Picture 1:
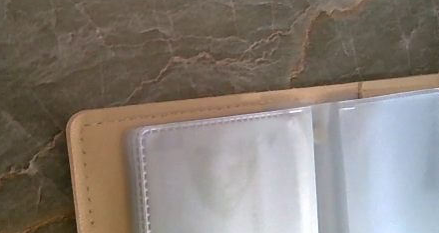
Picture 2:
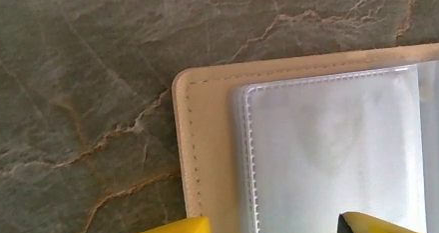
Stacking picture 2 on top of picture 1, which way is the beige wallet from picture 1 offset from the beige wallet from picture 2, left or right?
Left.
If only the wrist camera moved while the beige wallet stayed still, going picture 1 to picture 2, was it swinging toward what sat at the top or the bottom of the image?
The bottom.
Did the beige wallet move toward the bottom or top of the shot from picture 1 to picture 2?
Top.
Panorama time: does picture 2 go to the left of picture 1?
Yes.
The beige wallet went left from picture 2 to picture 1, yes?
Yes.
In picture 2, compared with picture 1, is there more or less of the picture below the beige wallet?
More.
